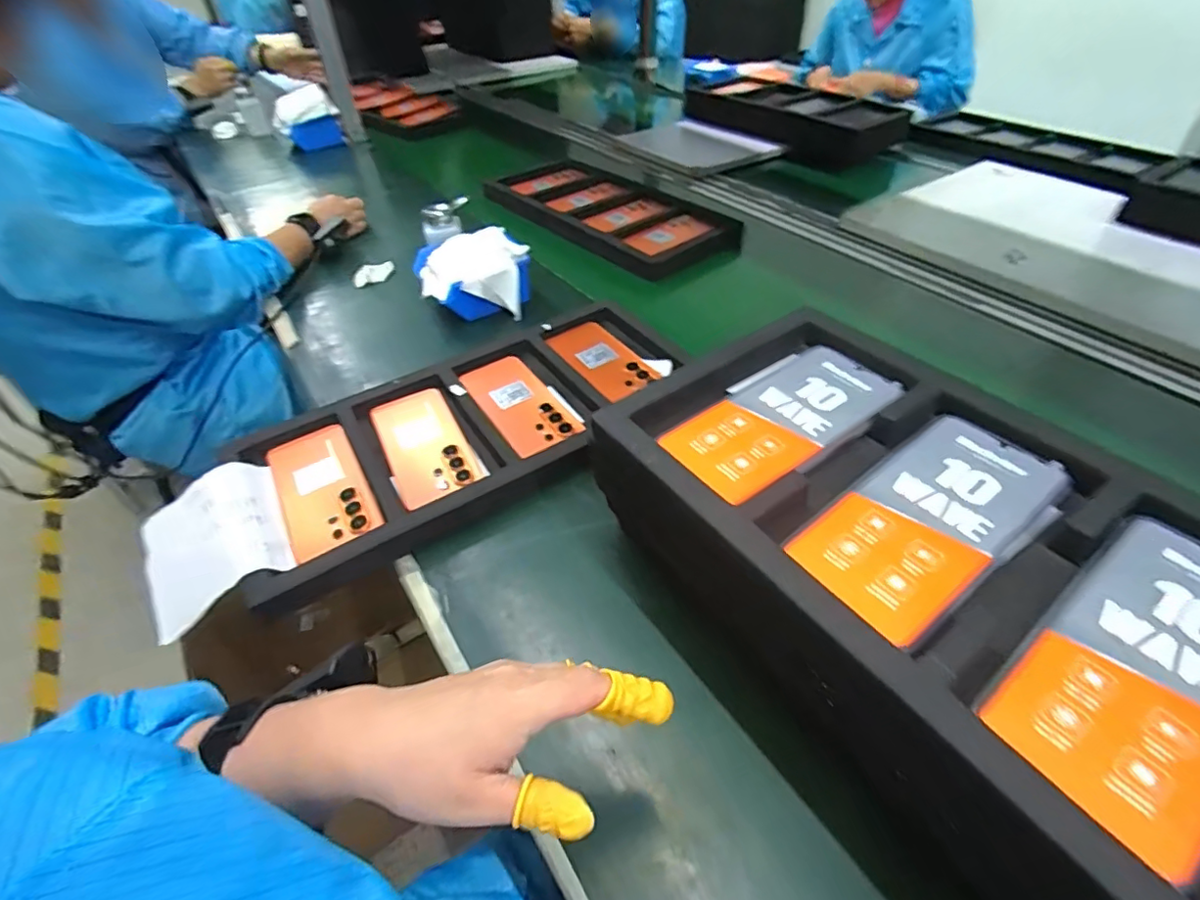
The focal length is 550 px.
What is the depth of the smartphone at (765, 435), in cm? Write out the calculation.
Edge pixels: (698, 478), (867, 367)
Physical span across the view ≈ 14.2 cm
Span in pixels = √((867 − 698)² + (478 − 367)²) = 202 px
Depth = focal length × physical span / span in pixels = 550 × 14.2 / 202 = 38.7 cm
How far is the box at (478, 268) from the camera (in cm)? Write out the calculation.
Edge pixels: (414, 269), (528, 269)
Physical span across the view ≈ 16.3 cm
Span in pixels = 528 − 414 = 114 px
Depth = focal length × physical span / span in pixels = 550 × 16.3 / 114 = 78.6 cm
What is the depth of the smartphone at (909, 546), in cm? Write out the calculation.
Edge pixels: (841, 601), (1017, 447)
Physical span across the view ≈ 13.4 cm
Span in pixels = √((1017 − 841)² + (601 − 447)²) = 234 px
Depth = focal length × physical span / span in pixels = 550 × 13.4 / 234 = 31.5 cm
